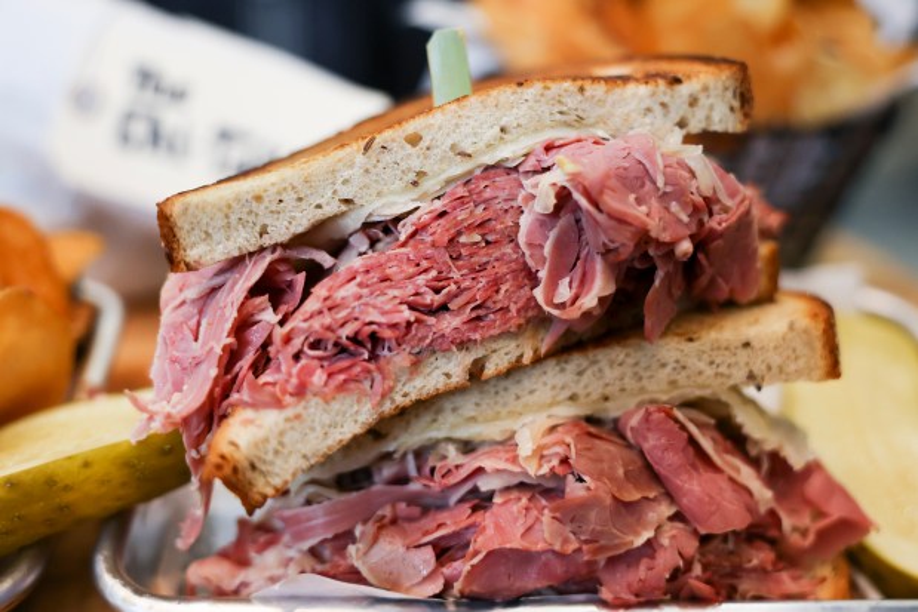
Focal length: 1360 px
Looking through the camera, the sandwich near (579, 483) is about 23.8 cm away.
